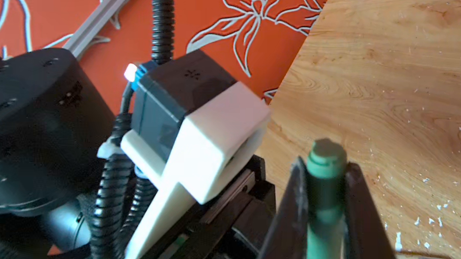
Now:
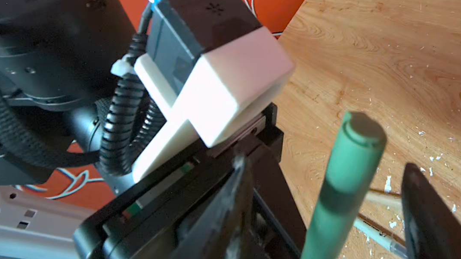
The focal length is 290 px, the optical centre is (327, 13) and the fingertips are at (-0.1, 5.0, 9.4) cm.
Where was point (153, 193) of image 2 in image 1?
out of view
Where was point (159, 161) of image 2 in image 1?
[153, 238]
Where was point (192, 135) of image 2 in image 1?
[184, 201]
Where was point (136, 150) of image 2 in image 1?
[127, 234]
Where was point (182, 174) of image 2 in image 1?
[177, 248]
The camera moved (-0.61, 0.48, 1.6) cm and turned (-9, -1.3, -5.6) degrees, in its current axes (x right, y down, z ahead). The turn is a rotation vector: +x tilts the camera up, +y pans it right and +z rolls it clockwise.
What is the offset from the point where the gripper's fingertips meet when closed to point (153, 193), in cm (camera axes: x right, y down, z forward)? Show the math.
Match in image 1: out of view, so can't triangulate
Estimated depth ≈ 12.7 cm
Right of the camera ≈ -7.6 cm
Down from the camera ≈ 7.4 cm
Offset = (right, down, depth) − fingertips = (-7.6, 7.4, 12.7) − (-0.1, 5.0, 9.4) = (-7.5, 2.4, 3.3) cm
Between the fingers? no
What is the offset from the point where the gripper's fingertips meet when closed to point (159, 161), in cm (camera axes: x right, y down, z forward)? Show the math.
Match in image 1: (153, 238)
Lens distortion: small
With the camera's turn undone = (153, 238) rotated by (9, 1.3, 5.6) degrees = (161, 155)
Parallax in y = 155 − 161 = -6 px, too small to triangulate
Estimated depth ≈ 13.0 cm
Right of the camera ≈ -7.5 cm
Down from the camera ≈ 6.2 cm
Offset = (right, down, depth) − fingertips = (-7.5, 6.2, 13.0) − (-0.1, 5.0, 9.4) = (-7.4, 1.2, 3.6) cm
Between the fingers? no
